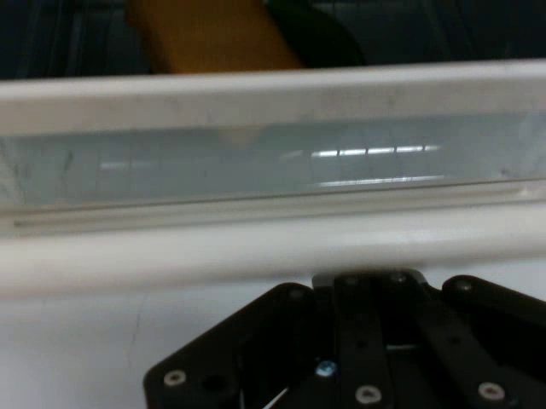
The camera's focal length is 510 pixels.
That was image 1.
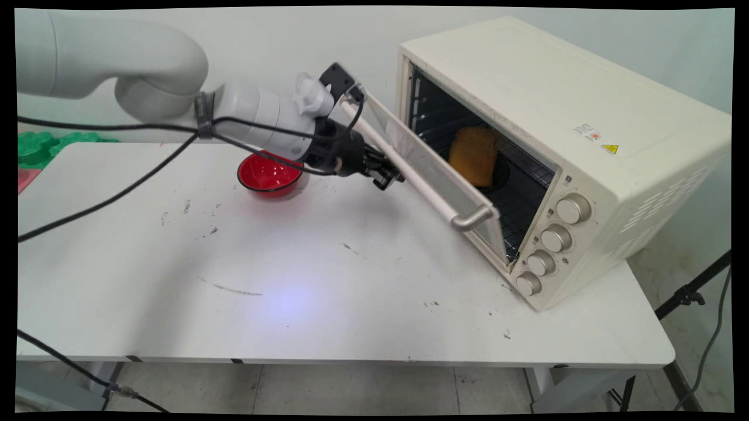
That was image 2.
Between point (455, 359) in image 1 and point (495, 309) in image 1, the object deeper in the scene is point (495, 309) in image 1.
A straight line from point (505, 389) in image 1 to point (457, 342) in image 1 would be 1.7 cm long.
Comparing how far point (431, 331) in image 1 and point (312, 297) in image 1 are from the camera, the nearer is point (431, 331) in image 1.
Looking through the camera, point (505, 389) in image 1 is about 9.2 cm away.
